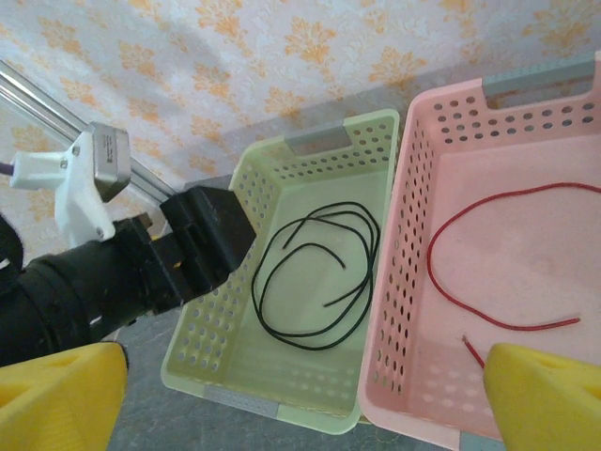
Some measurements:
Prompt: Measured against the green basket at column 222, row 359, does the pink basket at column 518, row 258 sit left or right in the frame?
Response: Right

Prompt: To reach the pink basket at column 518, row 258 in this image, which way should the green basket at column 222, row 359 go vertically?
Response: Up

